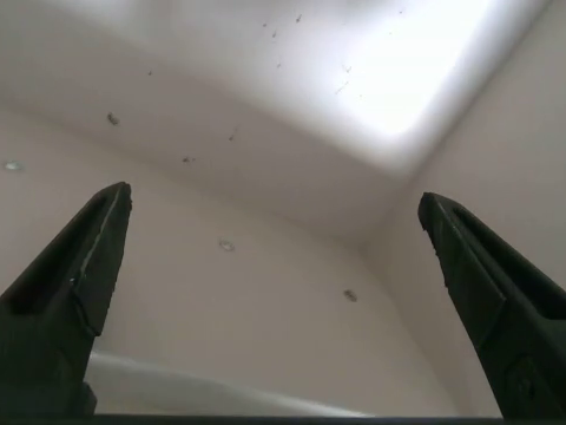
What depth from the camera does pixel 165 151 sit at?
0.218m

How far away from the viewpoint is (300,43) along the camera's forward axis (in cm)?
20.5

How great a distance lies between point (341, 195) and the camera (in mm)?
252

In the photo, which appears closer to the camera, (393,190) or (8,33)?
(8,33)

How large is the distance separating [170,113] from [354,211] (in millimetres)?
131

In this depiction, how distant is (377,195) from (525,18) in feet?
0.389

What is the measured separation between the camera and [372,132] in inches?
9.23

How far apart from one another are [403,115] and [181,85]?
0.422ft

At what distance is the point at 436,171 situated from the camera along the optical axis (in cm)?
23.1

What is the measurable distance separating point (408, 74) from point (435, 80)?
0.016 metres

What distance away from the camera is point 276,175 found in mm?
238

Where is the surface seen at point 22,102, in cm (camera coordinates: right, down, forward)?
(-13.8, -5.9, 19.2)

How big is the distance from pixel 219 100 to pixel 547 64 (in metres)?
0.161

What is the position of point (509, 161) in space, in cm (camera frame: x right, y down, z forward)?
(10.8, -2.5, 19.4)

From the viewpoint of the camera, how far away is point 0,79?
18.6cm

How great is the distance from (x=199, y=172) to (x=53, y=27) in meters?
0.104

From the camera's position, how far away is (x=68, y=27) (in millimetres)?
179

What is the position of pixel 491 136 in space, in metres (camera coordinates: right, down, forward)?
(0.106, -0.039, 0.206)

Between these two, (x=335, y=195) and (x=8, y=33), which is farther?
(x=335, y=195)

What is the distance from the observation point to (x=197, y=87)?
204 mm
